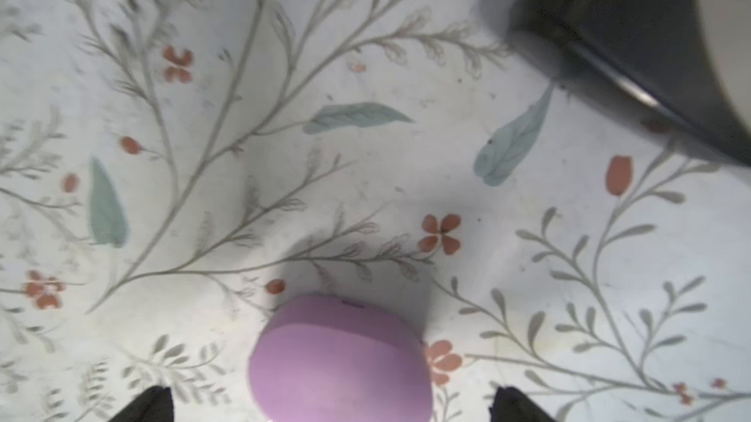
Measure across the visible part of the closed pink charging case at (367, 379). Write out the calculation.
Actual span ≈ 5.7 cm
Edges: (254, 345), (433, 400)
Apparent span = √((433 − 254)² + (400 − 345)²) = 187 px
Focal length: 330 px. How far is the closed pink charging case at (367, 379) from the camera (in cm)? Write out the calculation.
Distance = focal length × actual span / apparent span = 330 × 5.7 / 187 = 10.1 cm
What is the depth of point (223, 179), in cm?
11.9
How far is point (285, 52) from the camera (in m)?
0.106
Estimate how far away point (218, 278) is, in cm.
12.9
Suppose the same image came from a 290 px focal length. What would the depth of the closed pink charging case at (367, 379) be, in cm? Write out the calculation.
Distance = focal length × actual span / apparent span = 290 × 5.7 / 187 = 8.8 cm
